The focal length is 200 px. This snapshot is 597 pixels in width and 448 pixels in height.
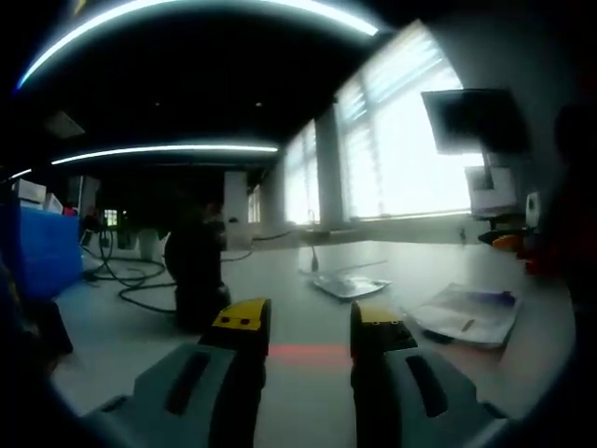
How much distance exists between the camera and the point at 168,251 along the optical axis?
22.6 cm

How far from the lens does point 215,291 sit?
0.785 feet

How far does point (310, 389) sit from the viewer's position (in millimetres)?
133

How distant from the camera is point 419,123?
1.390 m

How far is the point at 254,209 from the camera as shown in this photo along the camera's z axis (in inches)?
212.23

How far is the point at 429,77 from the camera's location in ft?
3.653

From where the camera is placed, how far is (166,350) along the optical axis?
0.169m
